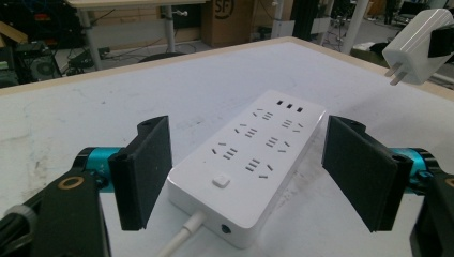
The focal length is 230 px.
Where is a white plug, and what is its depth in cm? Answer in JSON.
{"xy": [406, 51], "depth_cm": 20.0}
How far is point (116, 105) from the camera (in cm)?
33.5
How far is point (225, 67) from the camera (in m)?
0.47
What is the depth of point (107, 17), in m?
2.14
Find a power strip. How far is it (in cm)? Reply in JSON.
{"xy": [227, 183], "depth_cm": 19.3}
